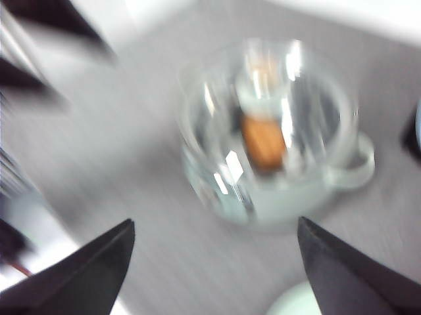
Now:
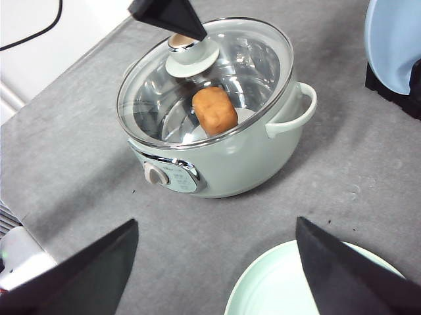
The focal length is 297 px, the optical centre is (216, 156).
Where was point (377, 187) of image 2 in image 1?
[401, 240]
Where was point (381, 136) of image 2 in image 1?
[409, 193]
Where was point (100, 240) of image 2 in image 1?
on the gripper
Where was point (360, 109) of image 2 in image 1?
[393, 163]
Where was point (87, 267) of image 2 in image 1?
on the gripper
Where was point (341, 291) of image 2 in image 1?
on the gripper
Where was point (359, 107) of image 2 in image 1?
[392, 160]
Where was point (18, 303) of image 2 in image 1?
on the gripper
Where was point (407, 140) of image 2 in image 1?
out of view
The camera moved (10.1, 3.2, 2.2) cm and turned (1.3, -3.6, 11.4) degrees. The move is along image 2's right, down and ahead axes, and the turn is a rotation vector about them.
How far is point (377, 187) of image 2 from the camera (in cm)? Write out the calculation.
Match in image 1: (401, 240)
Lens distortion: small
Corrected for the turn = (401, 240) rotated by (-1.3, 3.6, -11.4) degrees = (444, 209)
Shift in x = 444 - 377 = 67 px
Pixels from centre = 444 - 216 = 228 px
Depth = (focal length * move right - pixels from centre * move ahead) / shift = (297 * 10.1 - 228 * 2.2) / 67 = (2999.7 - 501.6) / 67 = 2498.1 / 67 = 37.3 cm
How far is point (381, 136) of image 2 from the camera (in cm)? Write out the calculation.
Match in image 1: (409, 193)
Lens distortion: small
Corrected for the turn = (409, 193) rotated by (-1.3, 3.6, -11.4) degrees = (441, 159)
Shift in x = 441 - 381 = 60 px
Pixels from centre = 441 - 216 = 225 px
Depth = (focal length * move right - pixels from centre * move ahead) / shift = (297 * 10.1 - 225 * 2.2) / 60 = (2999.7 - 495) / 60 = 2504.7 / 60 = 41.7 cm
